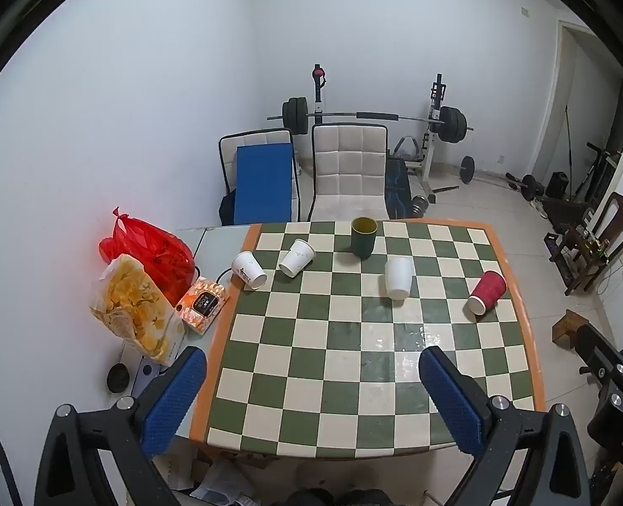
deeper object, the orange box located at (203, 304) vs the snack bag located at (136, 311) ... The orange box.
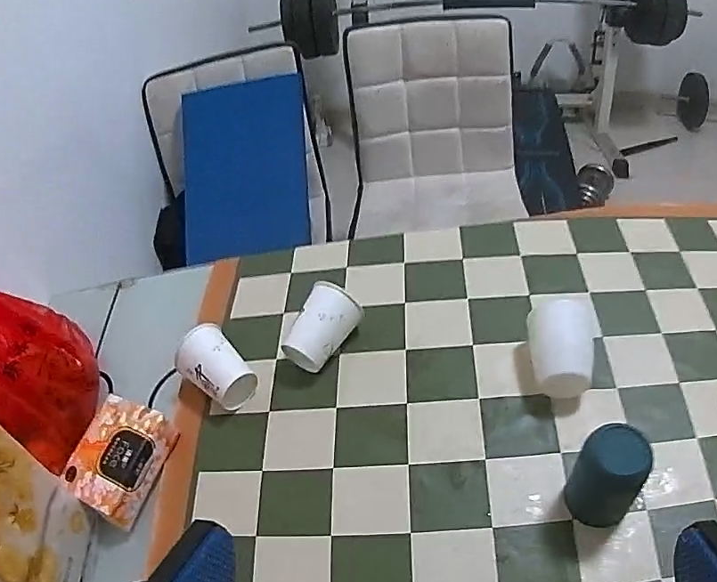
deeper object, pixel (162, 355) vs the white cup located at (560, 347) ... Pixel (162, 355).
